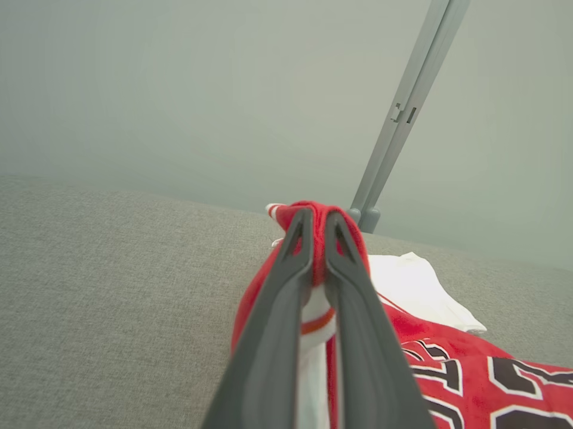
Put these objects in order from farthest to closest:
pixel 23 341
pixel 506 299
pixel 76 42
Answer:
pixel 76 42 > pixel 506 299 > pixel 23 341

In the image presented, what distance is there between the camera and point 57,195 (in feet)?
1.051

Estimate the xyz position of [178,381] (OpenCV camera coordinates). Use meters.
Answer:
(-0.069, 0.107, 0.191)

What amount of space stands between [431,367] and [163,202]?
31.2cm

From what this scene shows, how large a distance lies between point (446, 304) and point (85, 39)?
67.6cm

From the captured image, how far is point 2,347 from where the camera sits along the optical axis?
0.607 feet

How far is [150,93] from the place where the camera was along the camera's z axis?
54.7 cm

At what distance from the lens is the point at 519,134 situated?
0.600 meters

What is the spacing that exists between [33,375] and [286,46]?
531mm

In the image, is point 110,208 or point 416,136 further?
point 416,136

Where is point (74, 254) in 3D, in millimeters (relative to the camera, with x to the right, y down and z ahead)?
(-180, 34, 256)

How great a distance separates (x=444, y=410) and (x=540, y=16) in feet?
2.257

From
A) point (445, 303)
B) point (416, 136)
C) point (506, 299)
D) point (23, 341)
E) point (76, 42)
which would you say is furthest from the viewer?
point (416, 136)

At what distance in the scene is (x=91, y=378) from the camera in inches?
7.16

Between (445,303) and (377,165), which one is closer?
(445,303)

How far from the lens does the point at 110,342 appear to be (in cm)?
20.2

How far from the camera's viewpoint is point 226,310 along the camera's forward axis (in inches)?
9.45

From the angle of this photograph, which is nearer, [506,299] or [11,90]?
[506,299]

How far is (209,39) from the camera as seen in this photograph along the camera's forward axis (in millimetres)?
496

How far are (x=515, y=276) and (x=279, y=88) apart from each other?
49.5 centimetres

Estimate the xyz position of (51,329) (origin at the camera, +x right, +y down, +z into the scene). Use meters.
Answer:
(-0.157, 0.077, 0.200)

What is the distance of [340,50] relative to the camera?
0.505 meters

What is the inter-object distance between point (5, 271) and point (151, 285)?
10.9cm
